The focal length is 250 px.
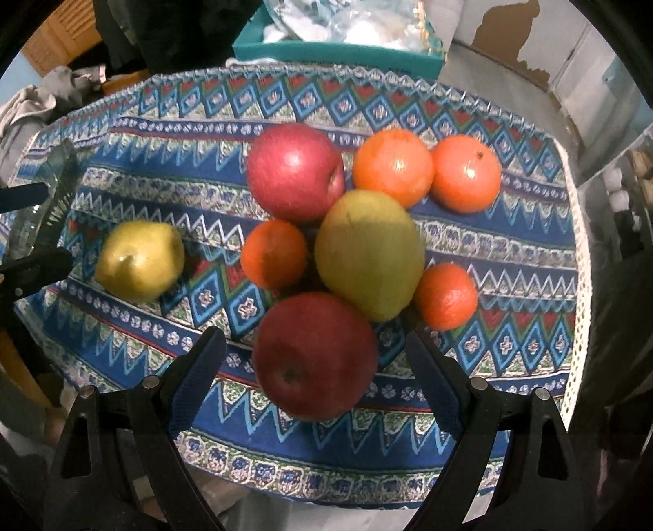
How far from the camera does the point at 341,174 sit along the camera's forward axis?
16.6 centimetres

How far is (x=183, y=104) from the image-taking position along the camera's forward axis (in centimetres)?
22.6

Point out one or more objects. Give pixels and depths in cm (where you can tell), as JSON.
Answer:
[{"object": "clear glass bowl", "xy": [49, 224]}, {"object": "lone yellow pear", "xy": [140, 260], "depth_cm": 14.3}, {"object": "white fringe", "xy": [580, 245]}]

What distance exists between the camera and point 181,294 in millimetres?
188

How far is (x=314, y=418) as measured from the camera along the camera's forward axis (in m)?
0.11

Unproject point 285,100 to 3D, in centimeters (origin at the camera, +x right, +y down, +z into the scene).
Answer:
(-3.1, -16.7, 21.7)

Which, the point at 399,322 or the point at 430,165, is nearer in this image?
the point at 430,165

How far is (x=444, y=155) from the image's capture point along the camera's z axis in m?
0.16

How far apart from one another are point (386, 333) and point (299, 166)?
0.429 ft

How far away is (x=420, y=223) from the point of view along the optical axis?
0.20 meters

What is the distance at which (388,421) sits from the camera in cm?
15.1

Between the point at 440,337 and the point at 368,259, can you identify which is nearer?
the point at 368,259

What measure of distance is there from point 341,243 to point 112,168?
0.28 meters

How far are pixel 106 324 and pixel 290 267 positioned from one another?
19.2 cm

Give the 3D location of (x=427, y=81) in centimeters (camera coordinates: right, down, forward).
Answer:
(12.5, -20.5, 20.7)

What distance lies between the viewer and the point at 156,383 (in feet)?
0.22

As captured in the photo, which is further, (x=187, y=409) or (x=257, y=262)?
(x=257, y=262)

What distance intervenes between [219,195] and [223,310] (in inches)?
3.98
